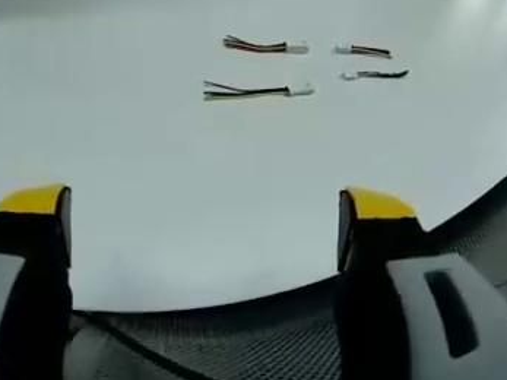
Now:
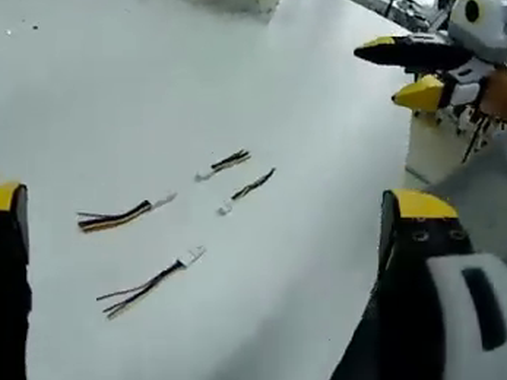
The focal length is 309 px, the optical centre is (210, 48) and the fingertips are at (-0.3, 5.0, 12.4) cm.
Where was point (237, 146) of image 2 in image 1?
[381, 46]
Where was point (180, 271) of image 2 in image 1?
[284, 95]
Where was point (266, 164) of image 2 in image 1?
[402, 66]
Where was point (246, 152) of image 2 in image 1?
[387, 51]
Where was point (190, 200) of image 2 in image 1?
[320, 60]
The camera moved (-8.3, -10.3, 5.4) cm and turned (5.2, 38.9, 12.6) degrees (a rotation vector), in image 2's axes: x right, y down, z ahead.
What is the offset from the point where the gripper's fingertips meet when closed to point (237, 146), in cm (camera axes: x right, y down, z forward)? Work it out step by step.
Match in image 1: (381, 46)
Lens distortion: too large to triangulate
Depth by eye ≈ 35.6 cm
Right of the camera ≈ 3.2 cm
Down from the camera ≈ 11.7 cm
Offset = (right, down, depth) − fingertips = (3.2, 11.7, 35.6) − (-0.3, 5.0, 12.4) = (3.5, 6.7, 23.2) cm
Would the fingertips close on that exact spot? no
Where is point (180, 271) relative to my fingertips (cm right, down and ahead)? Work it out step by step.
Match in image 1: (284, 95)
Lens distortion: too large to triangulate
Depth by eye ≈ 19.7 cm
Right of the camera ≈ -2.4 cm
Down from the camera ≈ 17.5 cm
Offset = (right, down, depth) − fingertips = (-2.4, 17.5, 19.7) − (-0.3, 5.0, 12.4) = (-2.1, 12.5, 7.3) cm
Would the fingertips close on that exact spot? no
